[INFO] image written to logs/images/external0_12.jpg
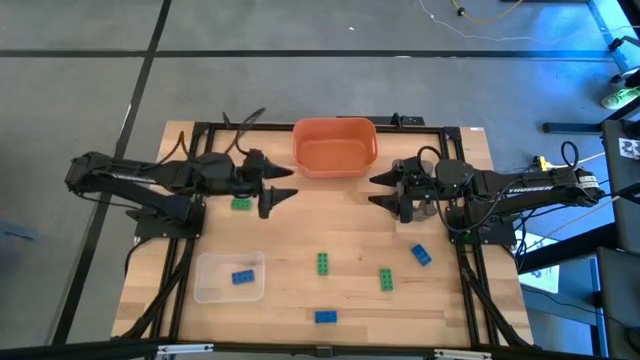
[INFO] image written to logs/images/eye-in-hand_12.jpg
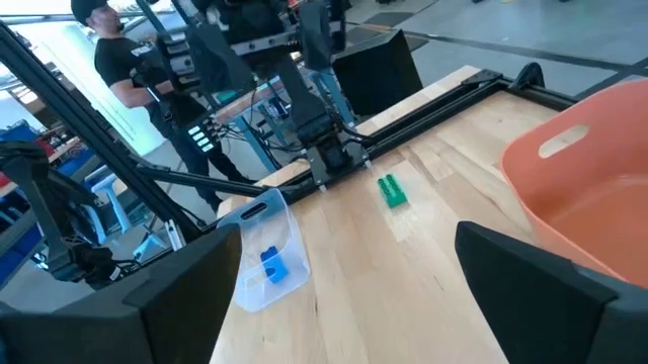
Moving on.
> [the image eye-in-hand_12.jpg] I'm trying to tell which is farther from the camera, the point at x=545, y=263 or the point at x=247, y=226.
the point at x=247, y=226
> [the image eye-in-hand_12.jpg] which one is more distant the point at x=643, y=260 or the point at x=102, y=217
the point at x=102, y=217
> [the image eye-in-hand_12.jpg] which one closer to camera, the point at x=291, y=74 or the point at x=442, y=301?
the point at x=442, y=301
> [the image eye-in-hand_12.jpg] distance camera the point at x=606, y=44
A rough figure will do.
1991 mm
